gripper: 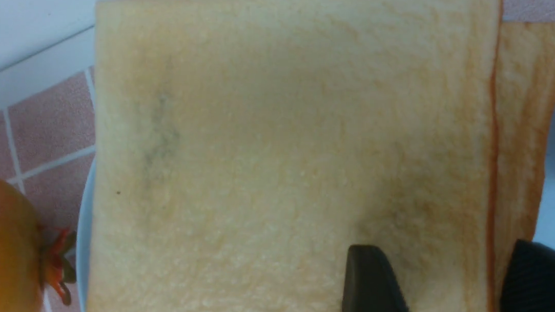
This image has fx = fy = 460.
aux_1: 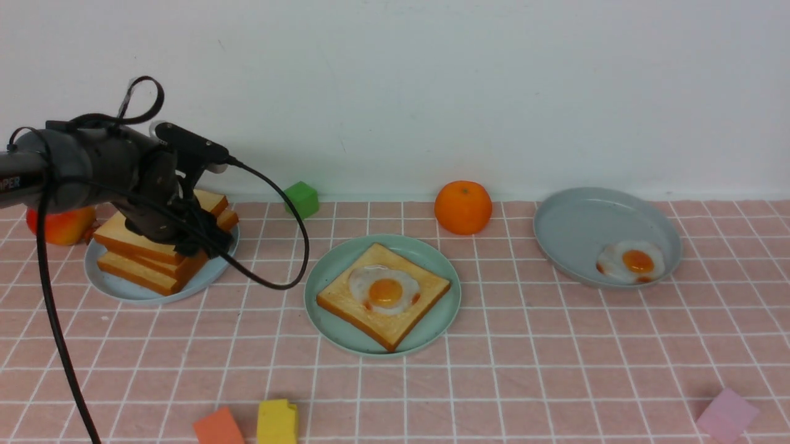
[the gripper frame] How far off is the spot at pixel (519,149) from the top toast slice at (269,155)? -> about 6.5 cm
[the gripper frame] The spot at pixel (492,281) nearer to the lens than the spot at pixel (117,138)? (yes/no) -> yes
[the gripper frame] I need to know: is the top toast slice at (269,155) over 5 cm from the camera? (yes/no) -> yes
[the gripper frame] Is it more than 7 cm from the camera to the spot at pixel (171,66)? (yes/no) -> yes
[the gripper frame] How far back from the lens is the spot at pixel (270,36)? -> about 12.6 cm
